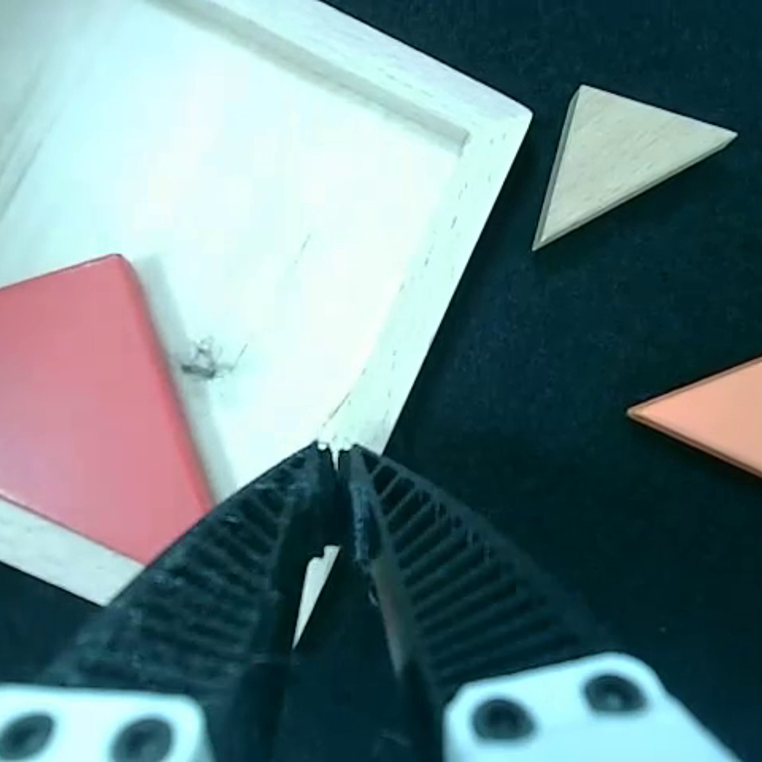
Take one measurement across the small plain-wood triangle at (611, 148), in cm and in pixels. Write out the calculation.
Real span ≈ 2.5 cm
Opposite edges: (579, 89), (636, 194)
Apparent span = √((636 − 579)² + (194 − 89)²) = 119 px
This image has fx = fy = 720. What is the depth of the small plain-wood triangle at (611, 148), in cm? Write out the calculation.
Depth = focal length × real span / apparent span = 720 × 2.5 / 119 = 15.1 cm
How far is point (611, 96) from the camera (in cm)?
15.2
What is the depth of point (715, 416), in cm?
14.8
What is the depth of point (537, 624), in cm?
9.1
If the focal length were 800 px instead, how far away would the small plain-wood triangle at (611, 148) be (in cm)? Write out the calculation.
Depth = focal length × real span / apparent span = 800 × 2.5 / 119 = 16.8 cm
